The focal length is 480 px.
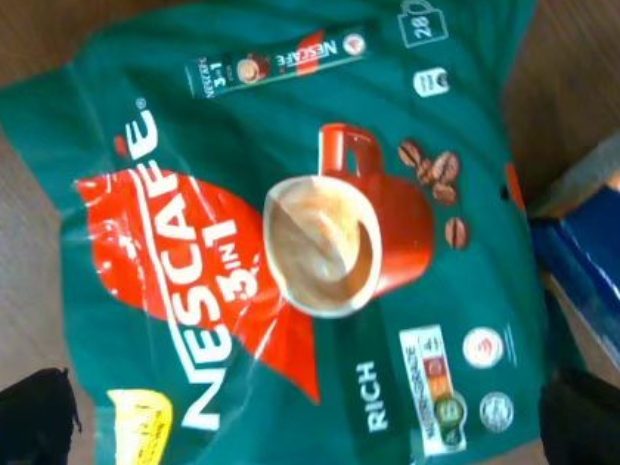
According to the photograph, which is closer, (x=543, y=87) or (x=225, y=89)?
(x=225, y=89)

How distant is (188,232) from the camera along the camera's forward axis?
183 millimetres

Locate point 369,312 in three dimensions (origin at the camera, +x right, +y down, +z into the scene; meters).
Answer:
(0.023, 0.031, 0.186)

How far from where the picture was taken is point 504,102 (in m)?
0.249

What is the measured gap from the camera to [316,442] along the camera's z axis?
18.1 cm

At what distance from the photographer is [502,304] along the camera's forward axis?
0.600 feet

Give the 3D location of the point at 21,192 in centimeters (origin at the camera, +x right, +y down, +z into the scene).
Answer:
(-14.5, -2.0, 24.0)

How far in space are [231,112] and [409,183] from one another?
0.241 feet

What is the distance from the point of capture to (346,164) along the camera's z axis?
0.604ft

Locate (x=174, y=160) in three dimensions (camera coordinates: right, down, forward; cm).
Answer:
(-5.0, -2.7, 17.9)

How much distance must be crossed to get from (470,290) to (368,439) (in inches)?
2.71

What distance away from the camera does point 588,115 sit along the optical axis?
25.1 centimetres

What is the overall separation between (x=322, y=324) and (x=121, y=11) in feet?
0.609

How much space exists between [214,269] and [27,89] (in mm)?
115

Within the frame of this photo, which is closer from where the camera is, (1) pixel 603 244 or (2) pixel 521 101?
(1) pixel 603 244

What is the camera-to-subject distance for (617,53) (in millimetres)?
251

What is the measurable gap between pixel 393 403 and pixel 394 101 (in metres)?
0.116

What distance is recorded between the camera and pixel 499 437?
186 mm

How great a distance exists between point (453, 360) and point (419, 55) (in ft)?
0.387

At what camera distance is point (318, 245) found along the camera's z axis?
18.4cm

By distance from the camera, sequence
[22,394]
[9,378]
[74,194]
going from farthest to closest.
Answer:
[9,378]
[74,194]
[22,394]

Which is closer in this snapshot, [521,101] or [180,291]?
[180,291]

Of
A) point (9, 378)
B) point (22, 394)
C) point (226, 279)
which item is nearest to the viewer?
point (22, 394)
